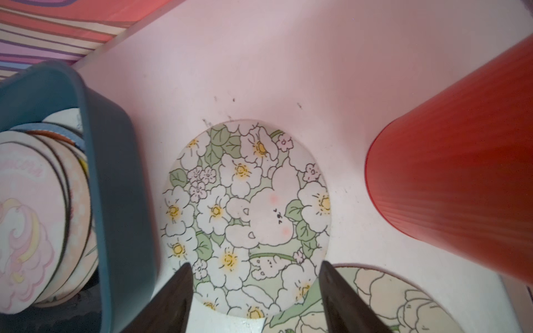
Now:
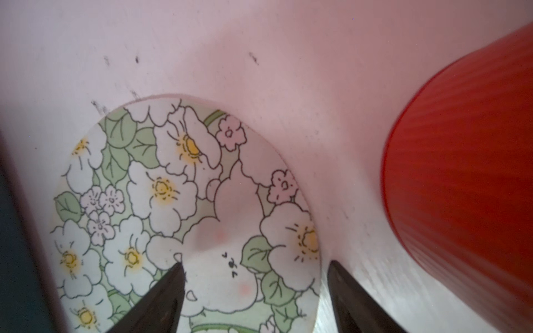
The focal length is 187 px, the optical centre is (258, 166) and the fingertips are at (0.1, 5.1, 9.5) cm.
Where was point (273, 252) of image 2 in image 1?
[304, 209]
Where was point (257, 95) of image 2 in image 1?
[300, 124]
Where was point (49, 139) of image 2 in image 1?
[172, 138]
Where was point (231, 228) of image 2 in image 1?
[280, 194]
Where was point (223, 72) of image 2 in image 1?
[283, 111]
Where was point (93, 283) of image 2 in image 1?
[187, 226]
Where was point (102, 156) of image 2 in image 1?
[206, 149]
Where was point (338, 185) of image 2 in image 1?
[342, 174]
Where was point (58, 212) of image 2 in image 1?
[170, 180]
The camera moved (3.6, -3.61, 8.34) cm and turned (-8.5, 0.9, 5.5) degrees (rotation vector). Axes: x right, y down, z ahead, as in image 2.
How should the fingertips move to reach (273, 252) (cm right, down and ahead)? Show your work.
In image 1: (304, 209)
Lens distortion: small
With the camera's turn undone = (304, 209) rotated by (8.5, -0.9, -5.5) degrees = (302, 176)
Disparity in y = 176 − 252 = -76 px
Pixels from centre = 176 − 166 = 10 px
Depth = (focal length × move down − pixels from centre × move ahead) ÷ disparity = (187 × (-3.61) − 10 × 8.34) ÷ (-76) = (-675.07 − 83.4) ÷ (-76) = -758.47 ÷ (-76) = 10.0 cm
Right of the camera ≈ 0.8 cm
Down from the camera ≈ 4.3 cm
Offset = (right, down, depth) − fingertips = (0.8, 4.3, 10.0) − (0.1, 5.1, 9.5) = (0.7, -0.8, 0.5) cm
Would closing now pinch that exact spot? maybe
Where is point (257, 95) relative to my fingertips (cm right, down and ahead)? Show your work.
In image 1: (300, 124)
Lens distortion: small
With the camera's turn undone = (300, 124) rotated by (8.5, -0.9, -5.5) degrees = (293, 90)
Disparity in x = 293 − 257 = 36 px
Pixels from centre = 293 − 258 = 35 px
Depth = (focal length × move right − pixels from centre × move ahead) ÷ disparity = (187 × 3.6 − 35 × 8.34) ÷ 36 = (673.2 − 291.9) ÷ 36 = 381.3 ÷ 36 = 10.6 cm
Right of the camera ≈ 0.0 cm
Down from the camera ≈ -3.7 cm
Offset = (right, down, depth) − fingertips = (0.0, -3.7, 10.6) − (0.1, 5.1, 9.5) = (-0.1, -8.8, 1.1) cm
Would closing now pinch that exact spot? no
